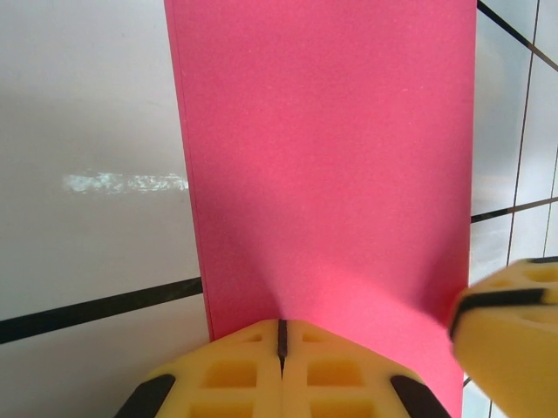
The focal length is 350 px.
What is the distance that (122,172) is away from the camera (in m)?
0.065

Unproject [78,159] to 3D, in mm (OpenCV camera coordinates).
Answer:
(-35, -9, 60)

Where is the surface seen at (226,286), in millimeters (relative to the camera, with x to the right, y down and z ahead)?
(-12, 18, 84)

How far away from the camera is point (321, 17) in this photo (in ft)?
0.304

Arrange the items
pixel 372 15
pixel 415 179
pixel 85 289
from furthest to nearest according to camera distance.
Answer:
pixel 415 179
pixel 372 15
pixel 85 289

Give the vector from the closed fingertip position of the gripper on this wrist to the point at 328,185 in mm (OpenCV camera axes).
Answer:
(14, -42, 10)

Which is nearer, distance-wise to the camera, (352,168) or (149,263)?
(149,263)

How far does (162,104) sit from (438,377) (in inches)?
6.92

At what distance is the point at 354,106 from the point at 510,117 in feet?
0.482

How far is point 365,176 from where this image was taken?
115 mm

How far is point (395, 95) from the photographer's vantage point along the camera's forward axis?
4.74 inches

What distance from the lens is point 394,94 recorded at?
0.120 meters

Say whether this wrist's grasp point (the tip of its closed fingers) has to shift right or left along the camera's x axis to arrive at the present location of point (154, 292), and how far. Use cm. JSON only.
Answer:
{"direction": "left", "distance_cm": 2.7}

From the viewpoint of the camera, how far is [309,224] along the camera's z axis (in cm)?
10.0

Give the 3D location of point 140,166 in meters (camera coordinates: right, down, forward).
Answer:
(-0.027, -0.009, 0.067)

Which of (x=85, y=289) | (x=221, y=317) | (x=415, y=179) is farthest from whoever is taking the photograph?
(x=415, y=179)

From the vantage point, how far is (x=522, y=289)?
0.094 metres

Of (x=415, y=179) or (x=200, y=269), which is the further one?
(x=415, y=179)

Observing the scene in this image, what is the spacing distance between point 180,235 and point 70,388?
0.114 feet

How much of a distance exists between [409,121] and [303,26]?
0.193ft

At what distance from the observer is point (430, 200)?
0.146 m

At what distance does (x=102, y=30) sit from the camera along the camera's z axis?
60 mm

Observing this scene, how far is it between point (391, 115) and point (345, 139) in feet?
0.085

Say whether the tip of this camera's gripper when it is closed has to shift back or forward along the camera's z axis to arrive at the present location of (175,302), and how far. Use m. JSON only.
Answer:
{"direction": "back", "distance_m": 0.018}

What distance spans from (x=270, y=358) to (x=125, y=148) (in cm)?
5.0

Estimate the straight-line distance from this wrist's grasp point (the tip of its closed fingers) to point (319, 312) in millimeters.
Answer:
18
